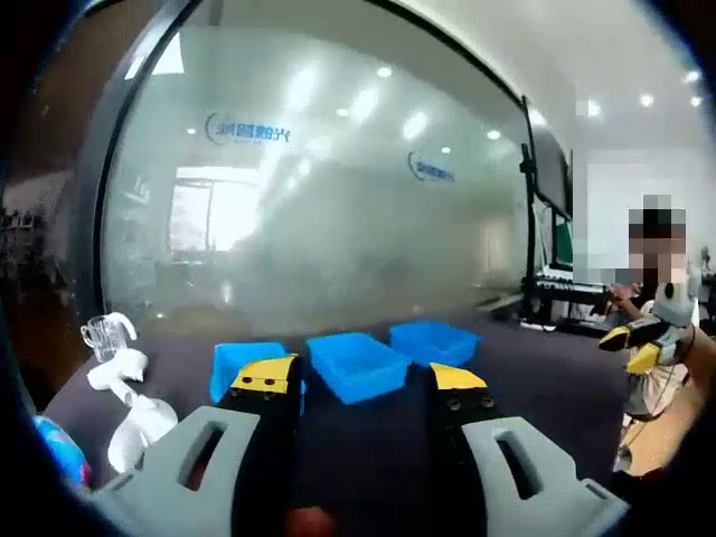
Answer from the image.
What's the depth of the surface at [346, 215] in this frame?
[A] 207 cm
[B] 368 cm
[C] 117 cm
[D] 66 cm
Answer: D
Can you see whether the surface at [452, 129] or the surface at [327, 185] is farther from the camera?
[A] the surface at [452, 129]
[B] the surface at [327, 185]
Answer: A
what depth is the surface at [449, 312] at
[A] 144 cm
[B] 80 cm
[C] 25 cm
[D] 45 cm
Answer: B
